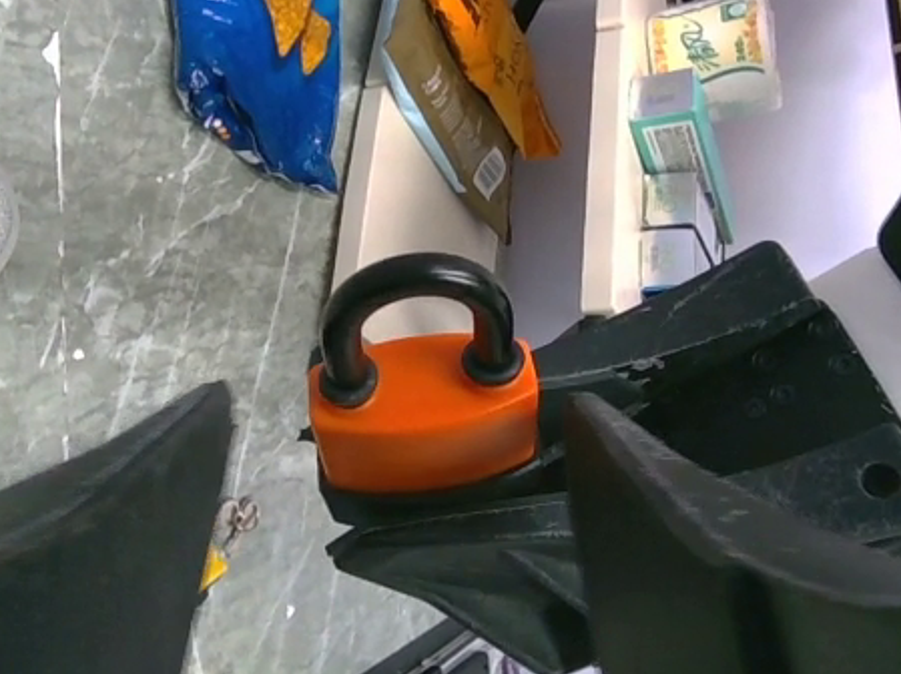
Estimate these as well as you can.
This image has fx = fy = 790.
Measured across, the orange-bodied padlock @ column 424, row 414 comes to 0.040 metres.
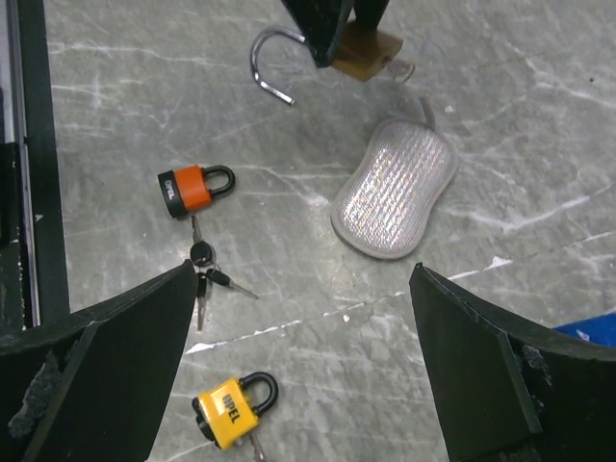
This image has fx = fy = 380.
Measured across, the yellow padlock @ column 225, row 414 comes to 0.044 metres.
